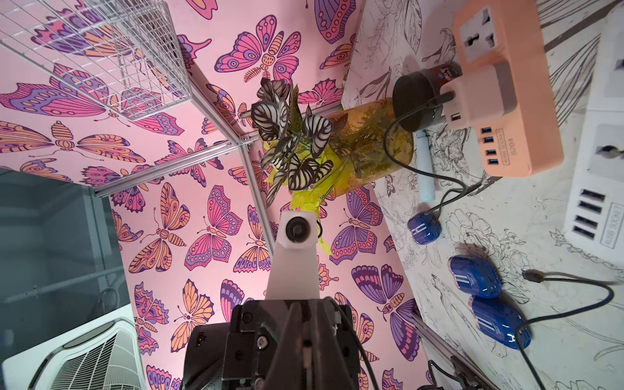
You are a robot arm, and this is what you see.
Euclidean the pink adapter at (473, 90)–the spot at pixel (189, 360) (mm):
342
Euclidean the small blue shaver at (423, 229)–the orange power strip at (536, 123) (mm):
261
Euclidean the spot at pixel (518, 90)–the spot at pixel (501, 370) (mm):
437
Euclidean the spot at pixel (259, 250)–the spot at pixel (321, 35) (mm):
648
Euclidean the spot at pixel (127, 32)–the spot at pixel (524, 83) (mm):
492
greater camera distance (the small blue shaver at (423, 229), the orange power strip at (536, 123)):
small blue shaver
